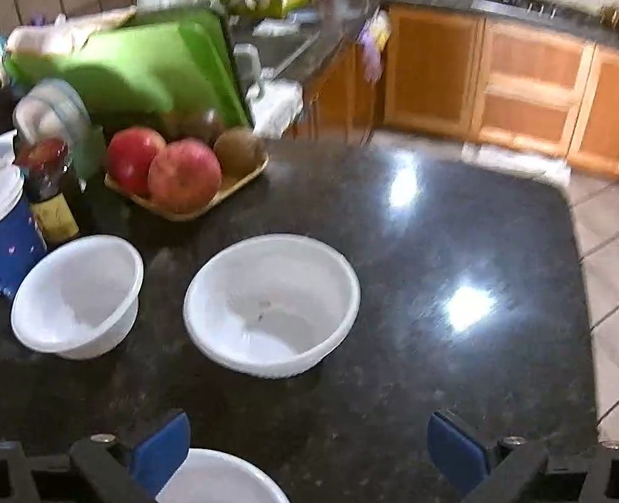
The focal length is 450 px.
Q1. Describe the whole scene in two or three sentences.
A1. Three white bowls sit on a glossy dark countertop, with the gripper's two blue-padded fingers reaching in from the bottom edge. Behind the bowls are a tray of fruit, a dark bottle with a yellow label and a bright green board. Wooden cabinets and a tiled floor are visible in the background.

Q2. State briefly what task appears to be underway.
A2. Handling or arranging white bowls

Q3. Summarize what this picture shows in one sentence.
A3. A gripper is positioned over a dark kitchen counter holding white bowls, a tray of fruit and other kitchen items.

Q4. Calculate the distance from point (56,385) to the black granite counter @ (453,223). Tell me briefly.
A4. Looks like 16.7 inches.

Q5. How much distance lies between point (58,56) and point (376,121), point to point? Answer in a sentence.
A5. I'd say 87.0 inches.

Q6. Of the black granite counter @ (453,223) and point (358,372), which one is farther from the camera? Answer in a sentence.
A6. That would be the black granite counter @ (453,223).

